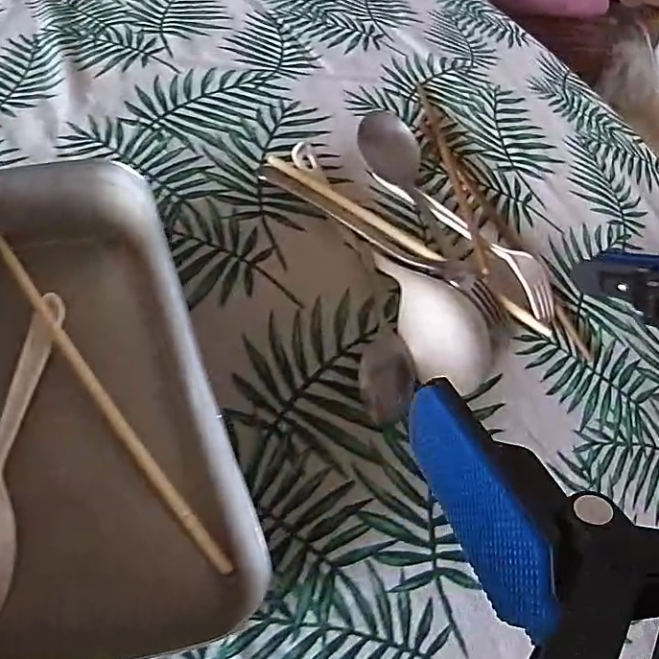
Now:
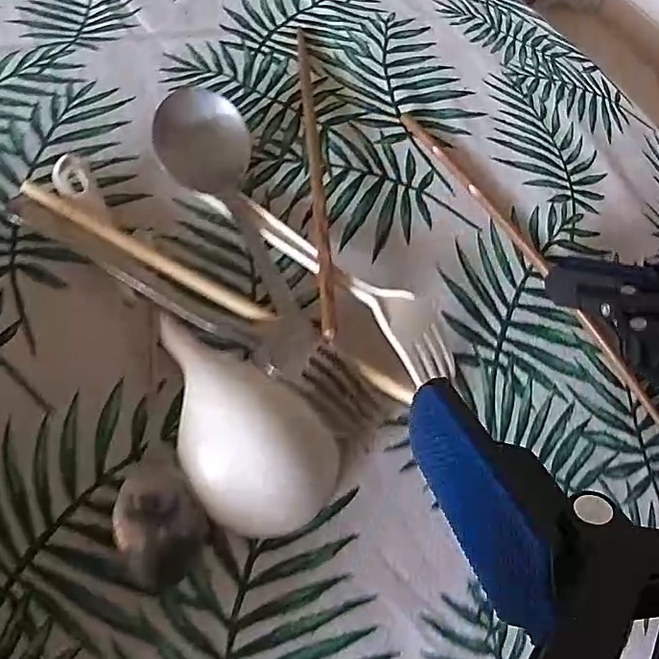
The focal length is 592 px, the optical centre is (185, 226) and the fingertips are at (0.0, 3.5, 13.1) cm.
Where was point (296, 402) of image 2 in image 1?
[474, 309]
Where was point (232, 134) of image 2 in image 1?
[411, 146]
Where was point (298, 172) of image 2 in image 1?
[445, 181]
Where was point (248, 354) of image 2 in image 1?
[440, 276]
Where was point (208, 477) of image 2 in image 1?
[421, 350]
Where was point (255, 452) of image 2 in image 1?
[454, 335]
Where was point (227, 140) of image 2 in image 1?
[409, 149]
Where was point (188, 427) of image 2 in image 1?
[405, 319]
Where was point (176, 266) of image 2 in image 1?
[383, 222]
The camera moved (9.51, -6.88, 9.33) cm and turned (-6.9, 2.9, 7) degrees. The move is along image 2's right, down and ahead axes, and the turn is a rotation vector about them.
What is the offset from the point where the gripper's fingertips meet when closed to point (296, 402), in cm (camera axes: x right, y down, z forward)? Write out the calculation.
Match in image 1: (474, 309)
Lens distortion: large, but it has little effect on this depth
Corrected for the turn = (474, 309) rotated by (6.9, -2.9, -7) degrees = (440, 203)
Parallax in y = 203 - 402 = -199 px
Pixels from centre = 203 - 226 = -23 px
Depth = (focal length · move down - pixels from centre · move ahead) / parallax = (592 · (-6.88) - (-23) · 9.33) / (-199) = (-4072.96 - (-214.59)) / (-199) = -3858.37 / (-199) = 19.4 cm
Right of the camera ≈ 3.8 cm
Down from the camera ≈ 6.0 cm
Offset = (right, down, depth) - fingertips = (3.8, 6.0, 19.4) - (0.0, 3.5, 13.1) = (3.8, 2.5, 6.3) cm
Would the fingertips close on that exact spot? no
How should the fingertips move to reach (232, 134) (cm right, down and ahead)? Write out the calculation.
Match in image 1: (411, 146)
Lens distortion: too large to triangulate
Estimated depth ≈ 26.2 cm
Right of the camera = (x - centre x) · depth / focal length = (232 - 185) · 26.2 / 592 = 2.1 cm
Down from the camera = (y - centre y) · depth / focal length = (134 - 226) · 26.2 / 592 = -4.1 cm
Offset = (right, down, depth) - fingertips = (2.1, -4.1, 26.2) - (0.0, 3.5, 13.1) = (2.1, -7.6, 13.1) cm
Would the fingertips close on that exact spot? no
